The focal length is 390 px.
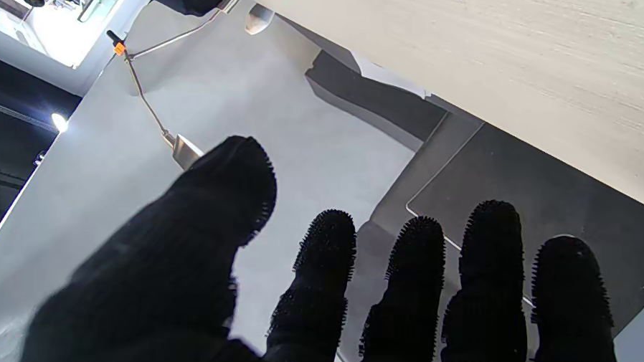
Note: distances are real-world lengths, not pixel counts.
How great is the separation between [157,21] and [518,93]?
0.89 meters

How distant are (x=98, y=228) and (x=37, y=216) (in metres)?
0.20

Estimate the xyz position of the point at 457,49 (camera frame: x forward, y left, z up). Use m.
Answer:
(0.353, -0.126, 0.121)

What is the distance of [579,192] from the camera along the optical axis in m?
0.45

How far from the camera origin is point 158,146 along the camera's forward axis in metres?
0.95

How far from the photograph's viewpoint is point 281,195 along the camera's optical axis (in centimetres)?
72.1

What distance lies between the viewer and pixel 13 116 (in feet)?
18.11

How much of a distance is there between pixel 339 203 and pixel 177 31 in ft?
2.02

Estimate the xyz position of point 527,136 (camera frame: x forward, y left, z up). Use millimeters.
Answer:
(417, -229, 50)

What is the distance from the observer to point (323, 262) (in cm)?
12.7

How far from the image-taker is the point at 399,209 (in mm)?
575

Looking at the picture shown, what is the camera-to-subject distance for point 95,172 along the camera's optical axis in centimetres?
100.4

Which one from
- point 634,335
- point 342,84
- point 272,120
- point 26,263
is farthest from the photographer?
point 26,263

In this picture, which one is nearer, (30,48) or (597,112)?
(597,112)

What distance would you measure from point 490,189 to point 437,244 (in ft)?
1.43

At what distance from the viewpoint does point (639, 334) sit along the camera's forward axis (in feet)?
0.78

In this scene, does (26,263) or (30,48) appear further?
(30,48)

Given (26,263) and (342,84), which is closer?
(342,84)

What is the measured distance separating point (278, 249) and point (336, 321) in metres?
0.55

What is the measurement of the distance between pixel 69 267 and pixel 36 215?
0.611 feet

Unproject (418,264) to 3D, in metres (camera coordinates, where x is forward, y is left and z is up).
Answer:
(0.121, -0.031, -0.027)

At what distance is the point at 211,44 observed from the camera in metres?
0.93

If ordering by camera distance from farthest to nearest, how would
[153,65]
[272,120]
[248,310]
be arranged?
[153,65] > [272,120] > [248,310]
